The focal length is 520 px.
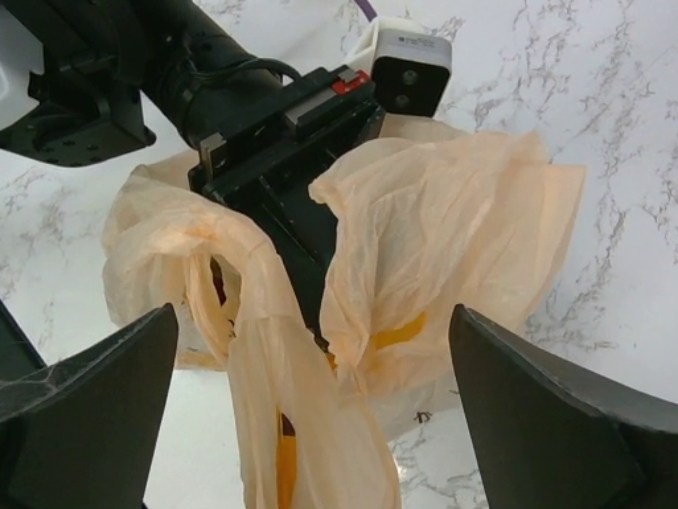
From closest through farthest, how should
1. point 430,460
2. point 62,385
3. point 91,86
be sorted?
point 62,385 → point 91,86 → point 430,460

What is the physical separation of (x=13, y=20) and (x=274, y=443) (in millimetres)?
230

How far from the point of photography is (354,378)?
168mm

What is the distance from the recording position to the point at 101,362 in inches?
3.92

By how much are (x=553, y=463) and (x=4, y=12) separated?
0.281m

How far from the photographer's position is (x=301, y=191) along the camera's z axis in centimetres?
23.8

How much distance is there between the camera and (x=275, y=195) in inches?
9.05

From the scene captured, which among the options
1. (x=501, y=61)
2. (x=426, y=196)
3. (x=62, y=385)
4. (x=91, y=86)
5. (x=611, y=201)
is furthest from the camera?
(x=501, y=61)

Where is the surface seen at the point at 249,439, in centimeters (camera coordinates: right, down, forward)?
(-2.7, 5.6, 15.4)

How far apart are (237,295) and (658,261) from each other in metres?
0.374

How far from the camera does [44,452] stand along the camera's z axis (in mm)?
77

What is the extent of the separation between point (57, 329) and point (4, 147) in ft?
0.674

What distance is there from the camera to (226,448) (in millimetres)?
404

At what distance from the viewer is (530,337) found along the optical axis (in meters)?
0.417

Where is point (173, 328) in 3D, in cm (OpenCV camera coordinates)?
(-4.7, 2.1, 14.6)

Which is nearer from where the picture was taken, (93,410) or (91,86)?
(93,410)

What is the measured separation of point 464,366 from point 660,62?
46.5 cm

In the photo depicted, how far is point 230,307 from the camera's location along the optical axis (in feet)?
0.687

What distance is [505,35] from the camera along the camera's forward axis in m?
0.481

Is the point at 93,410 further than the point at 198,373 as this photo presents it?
No

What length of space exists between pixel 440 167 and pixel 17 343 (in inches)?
16.41

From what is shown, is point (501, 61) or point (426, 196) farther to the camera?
point (501, 61)

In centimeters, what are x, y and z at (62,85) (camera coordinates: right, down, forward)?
(-14.0, -8.6, 25.4)
